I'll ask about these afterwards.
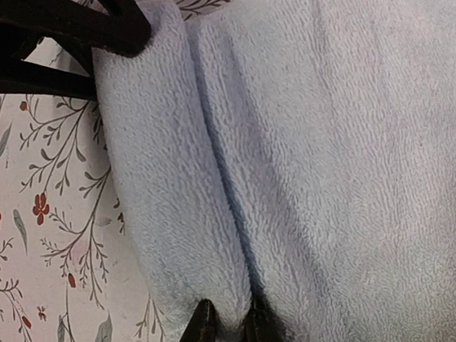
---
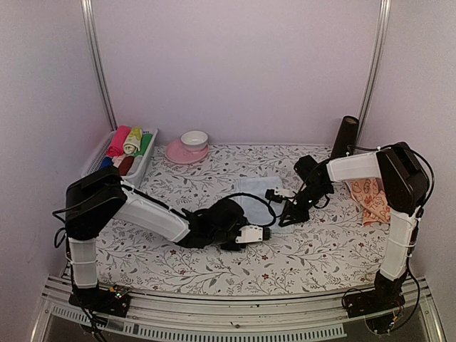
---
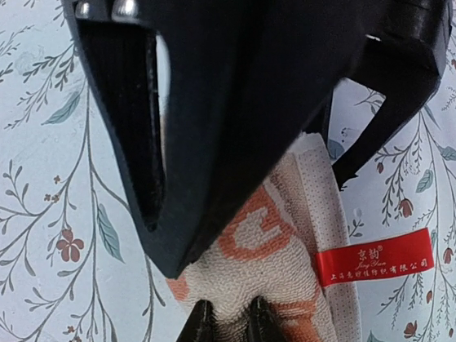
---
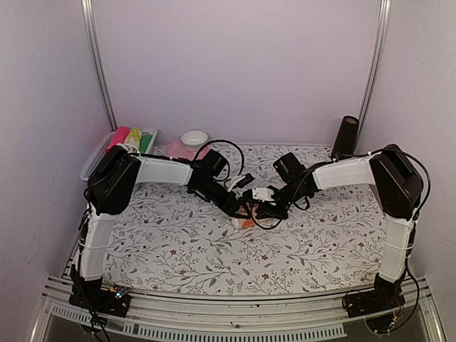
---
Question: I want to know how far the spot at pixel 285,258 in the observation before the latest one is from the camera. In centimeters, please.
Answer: 8.5

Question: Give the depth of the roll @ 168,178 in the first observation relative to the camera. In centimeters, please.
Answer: 9.4

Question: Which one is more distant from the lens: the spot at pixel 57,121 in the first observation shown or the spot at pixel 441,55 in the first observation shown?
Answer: spot at pixel 57,121 in the first observation shown

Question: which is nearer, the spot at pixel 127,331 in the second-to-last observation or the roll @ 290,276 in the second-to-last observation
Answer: roll @ 290,276 in the second-to-last observation

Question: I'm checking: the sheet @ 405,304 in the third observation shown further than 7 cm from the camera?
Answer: Yes

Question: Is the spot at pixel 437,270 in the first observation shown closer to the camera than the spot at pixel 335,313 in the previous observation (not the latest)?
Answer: Yes

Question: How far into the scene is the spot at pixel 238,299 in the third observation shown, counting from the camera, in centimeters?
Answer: 8.2

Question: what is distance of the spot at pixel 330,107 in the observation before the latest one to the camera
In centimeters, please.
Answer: 15.1

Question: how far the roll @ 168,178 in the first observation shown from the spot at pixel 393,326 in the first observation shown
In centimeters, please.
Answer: 9.7

